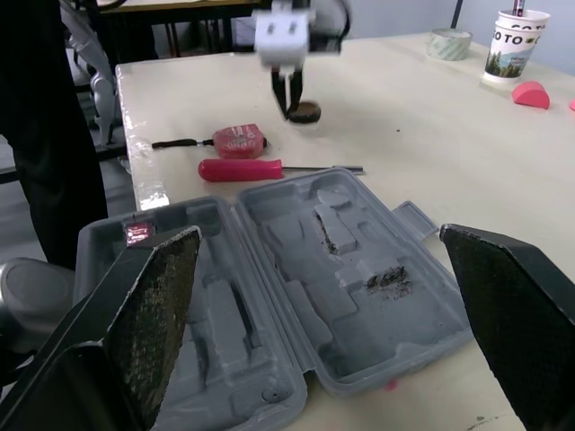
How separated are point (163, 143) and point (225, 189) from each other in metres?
0.128

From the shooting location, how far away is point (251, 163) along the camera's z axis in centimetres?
36.6

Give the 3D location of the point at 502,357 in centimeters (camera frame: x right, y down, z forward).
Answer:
(4.6, 3.0, 7.3)

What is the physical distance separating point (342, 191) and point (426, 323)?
146 mm

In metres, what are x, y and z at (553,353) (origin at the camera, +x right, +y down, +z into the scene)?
(0.047, 0.024, 0.060)

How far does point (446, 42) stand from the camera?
641 millimetres

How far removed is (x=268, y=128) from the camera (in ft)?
1.479

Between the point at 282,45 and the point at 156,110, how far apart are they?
0.311 m

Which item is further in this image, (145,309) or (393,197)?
(393,197)

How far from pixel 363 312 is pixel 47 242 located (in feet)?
2.989

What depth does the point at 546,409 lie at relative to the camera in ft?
0.202

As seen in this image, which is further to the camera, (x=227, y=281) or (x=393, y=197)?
(x=393, y=197)

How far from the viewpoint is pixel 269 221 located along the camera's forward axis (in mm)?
311

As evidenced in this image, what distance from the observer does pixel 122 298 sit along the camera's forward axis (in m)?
0.060

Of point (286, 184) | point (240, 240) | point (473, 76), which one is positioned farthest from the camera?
point (473, 76)

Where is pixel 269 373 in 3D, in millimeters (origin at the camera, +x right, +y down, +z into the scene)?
(-10, 93, 204)

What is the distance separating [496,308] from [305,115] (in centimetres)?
40.8

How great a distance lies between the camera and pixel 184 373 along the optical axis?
202 mm

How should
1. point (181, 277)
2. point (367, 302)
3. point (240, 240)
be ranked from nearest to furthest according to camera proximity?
point (181, 277) → point (367, 302) → point (240, 240)

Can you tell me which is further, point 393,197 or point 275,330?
point 393,197

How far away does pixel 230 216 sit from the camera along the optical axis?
30.0 cm

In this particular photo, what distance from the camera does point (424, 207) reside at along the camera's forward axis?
32.5 cm
